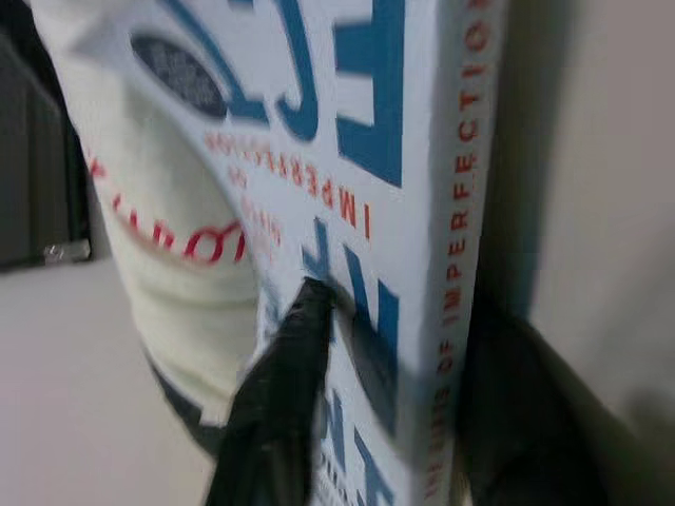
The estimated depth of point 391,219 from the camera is 2.7in.
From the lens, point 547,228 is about 2.6in away.
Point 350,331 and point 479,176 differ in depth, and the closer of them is point 479,176.
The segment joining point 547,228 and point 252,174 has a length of 3.8in.
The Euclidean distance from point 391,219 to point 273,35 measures 1.7in.
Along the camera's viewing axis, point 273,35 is 3.2in out.
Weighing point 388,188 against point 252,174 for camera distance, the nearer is point 388,188.
